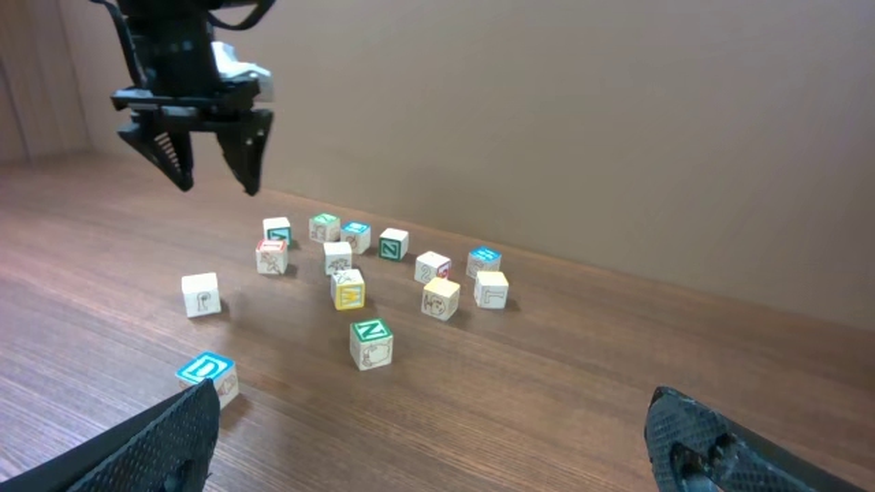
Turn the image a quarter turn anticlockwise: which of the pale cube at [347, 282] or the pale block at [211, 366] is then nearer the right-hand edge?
the pale block

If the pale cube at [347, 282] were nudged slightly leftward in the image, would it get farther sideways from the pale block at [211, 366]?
no

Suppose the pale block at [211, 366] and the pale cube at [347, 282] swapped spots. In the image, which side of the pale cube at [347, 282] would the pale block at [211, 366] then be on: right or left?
right

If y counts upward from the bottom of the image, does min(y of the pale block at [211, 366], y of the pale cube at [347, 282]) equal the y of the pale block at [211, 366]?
yes

